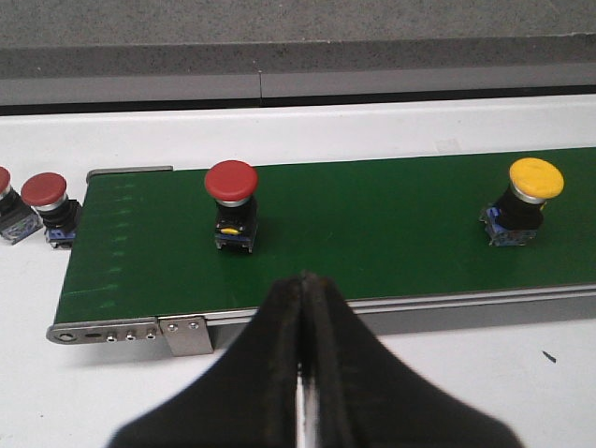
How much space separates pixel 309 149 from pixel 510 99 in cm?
28.4

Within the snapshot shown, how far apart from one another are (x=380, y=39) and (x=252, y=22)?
0.495ft

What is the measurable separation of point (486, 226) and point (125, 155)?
0.392m

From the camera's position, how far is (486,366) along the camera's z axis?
39.8 centimetres

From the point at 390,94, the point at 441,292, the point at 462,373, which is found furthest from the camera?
the point at 390,94

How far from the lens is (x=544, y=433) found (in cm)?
36.6

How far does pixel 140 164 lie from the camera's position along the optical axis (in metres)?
0.521

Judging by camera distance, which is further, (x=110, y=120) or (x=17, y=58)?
(x=110, y=120)

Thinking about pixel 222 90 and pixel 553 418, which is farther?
pixel 222 90

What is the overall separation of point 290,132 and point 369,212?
20.1 centimetres

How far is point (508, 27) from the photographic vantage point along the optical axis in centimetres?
53.8

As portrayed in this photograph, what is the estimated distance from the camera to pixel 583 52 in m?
0.560

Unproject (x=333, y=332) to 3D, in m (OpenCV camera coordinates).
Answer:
(0.007, 0.020, 0.088)

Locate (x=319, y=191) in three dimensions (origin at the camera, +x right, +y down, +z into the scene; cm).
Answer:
(2.0, -3.0, 41.7)

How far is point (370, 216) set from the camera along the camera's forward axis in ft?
1.314

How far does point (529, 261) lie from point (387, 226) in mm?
115

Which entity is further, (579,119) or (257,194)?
(579,119)

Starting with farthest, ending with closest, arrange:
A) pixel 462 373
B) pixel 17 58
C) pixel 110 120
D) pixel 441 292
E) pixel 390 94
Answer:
1. pixel 390 94
2. pixel 110 120
3. pixel 17 58
4. pixel 462 373
5. pixel 441 292

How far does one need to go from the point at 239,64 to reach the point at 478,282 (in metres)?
0.354

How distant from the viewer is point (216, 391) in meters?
0.070

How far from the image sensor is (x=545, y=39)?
21.15 inches

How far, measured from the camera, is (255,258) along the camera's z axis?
37.3 centimetres

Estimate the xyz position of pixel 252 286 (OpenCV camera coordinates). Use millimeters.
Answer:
(-36, 48, 358)
